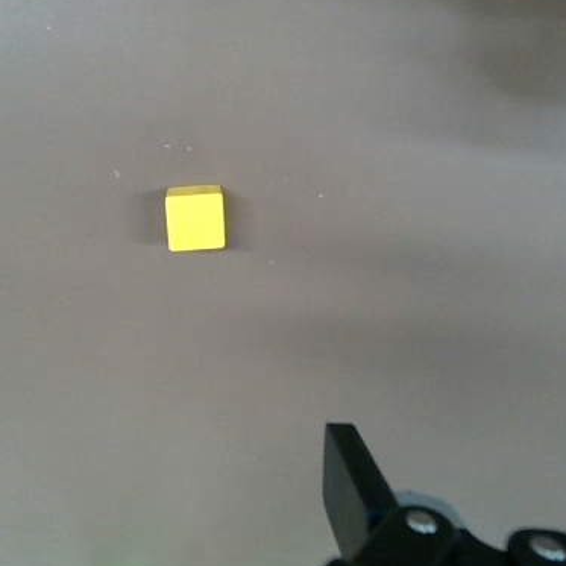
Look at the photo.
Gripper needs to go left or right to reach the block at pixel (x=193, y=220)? Right
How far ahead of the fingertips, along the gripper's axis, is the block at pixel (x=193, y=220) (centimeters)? 34.9 cm
